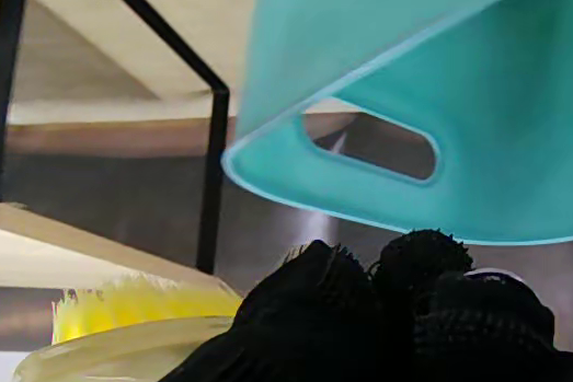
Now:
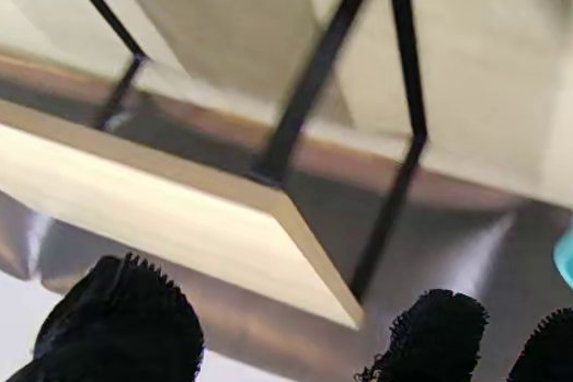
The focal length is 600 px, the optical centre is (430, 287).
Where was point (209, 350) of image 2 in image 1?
hidden
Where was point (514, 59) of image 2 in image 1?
out of view
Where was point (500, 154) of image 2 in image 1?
hidden
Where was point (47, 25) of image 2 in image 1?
out of view
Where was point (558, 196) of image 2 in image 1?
hidden
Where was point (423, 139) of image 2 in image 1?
[223, 90]
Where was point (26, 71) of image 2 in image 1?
out of view
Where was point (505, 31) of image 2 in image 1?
out of view
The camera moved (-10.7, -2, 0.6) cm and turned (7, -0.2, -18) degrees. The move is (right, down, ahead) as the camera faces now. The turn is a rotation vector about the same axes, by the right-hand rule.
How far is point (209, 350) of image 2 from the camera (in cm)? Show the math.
Same point in image 1: hidden, so can't triangulate
Depth by eye ≈ 49.9 cm
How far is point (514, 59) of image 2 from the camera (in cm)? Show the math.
Same point in image 1: out of view, so can't triangulate
Depth by eye ≈ 35.6 cm
